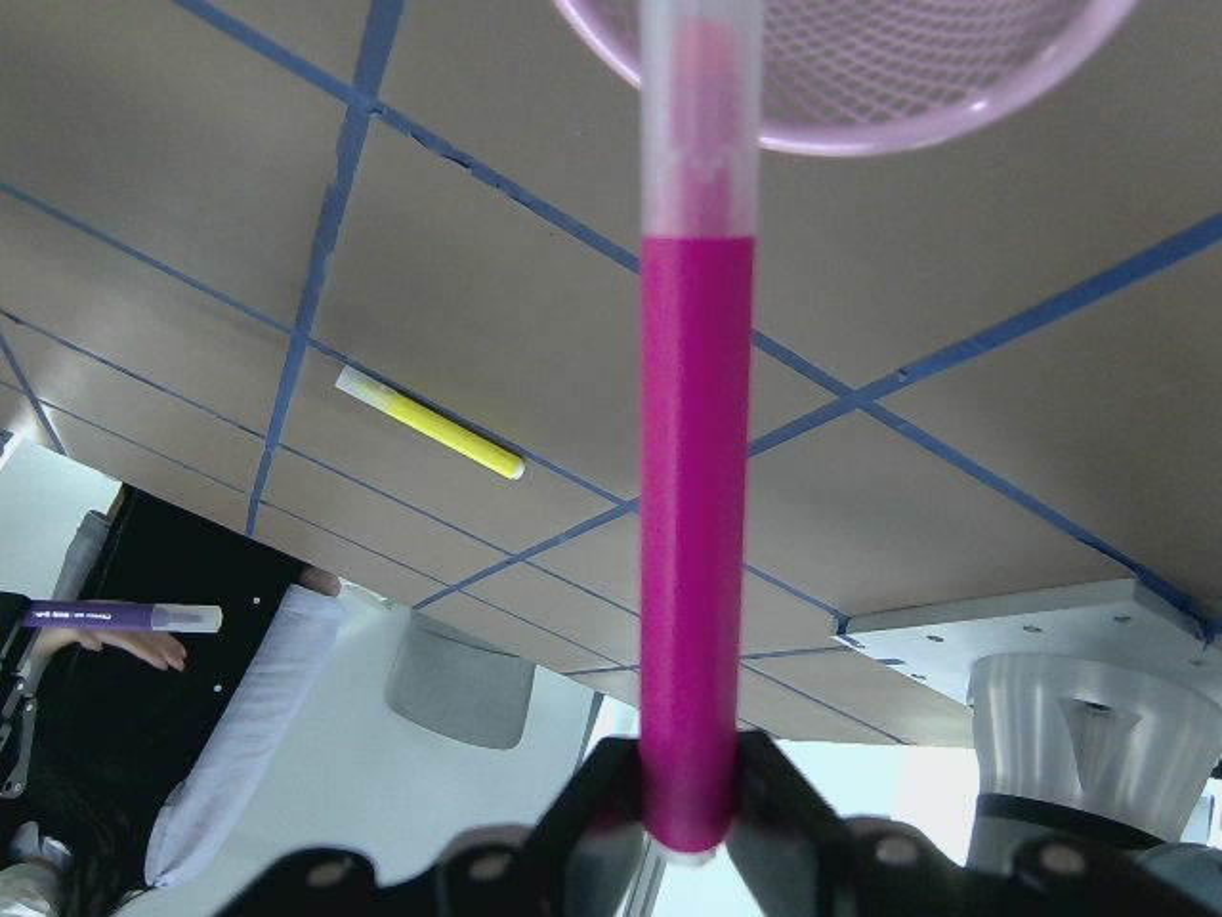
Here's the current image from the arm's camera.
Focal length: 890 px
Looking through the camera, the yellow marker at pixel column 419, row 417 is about 57.3 centimeters away.
